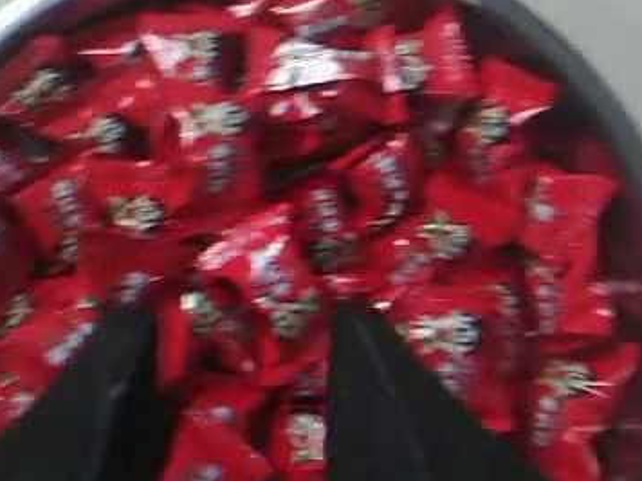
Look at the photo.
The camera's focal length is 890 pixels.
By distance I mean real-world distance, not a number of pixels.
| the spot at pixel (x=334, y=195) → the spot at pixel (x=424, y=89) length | 1.6in |
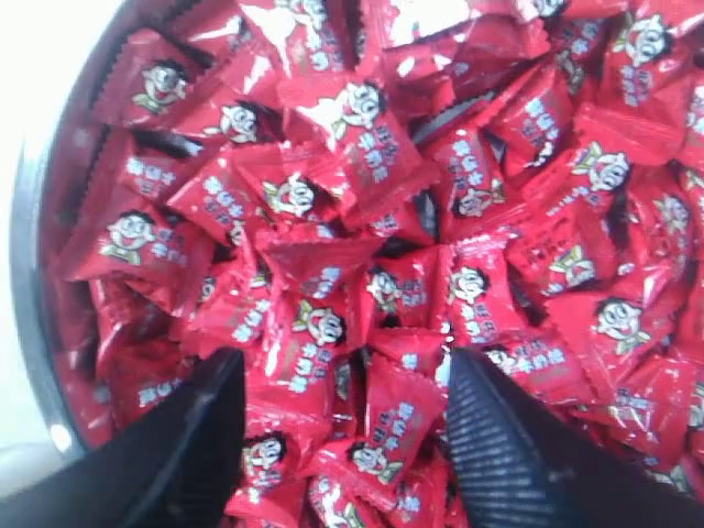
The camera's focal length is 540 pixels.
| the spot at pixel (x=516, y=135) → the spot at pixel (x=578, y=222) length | 1.2in |
